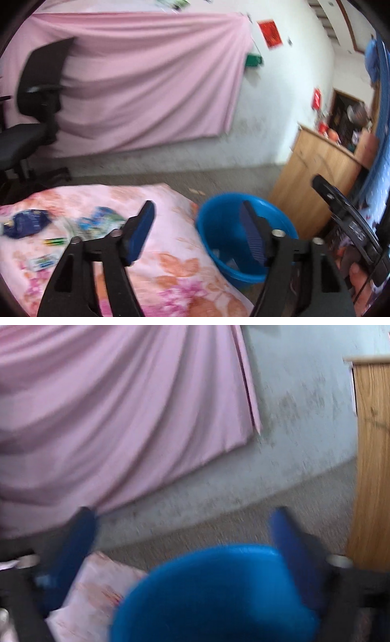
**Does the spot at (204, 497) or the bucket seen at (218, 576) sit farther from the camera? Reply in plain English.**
The spot at (204, 497) is the more distant one.

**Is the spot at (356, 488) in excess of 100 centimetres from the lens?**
no

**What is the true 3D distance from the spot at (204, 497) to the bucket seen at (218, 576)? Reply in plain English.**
~91.5 centimetres

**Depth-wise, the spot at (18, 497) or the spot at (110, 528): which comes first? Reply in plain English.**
The spot at (18, 497) is nearer the lens.

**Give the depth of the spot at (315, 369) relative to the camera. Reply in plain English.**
It's roughly 127.8 centimetres from the lens.

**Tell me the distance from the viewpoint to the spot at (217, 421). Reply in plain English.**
Close to 111.3 centimetres.

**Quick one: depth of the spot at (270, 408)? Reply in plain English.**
Close to 125.6 centimetres.

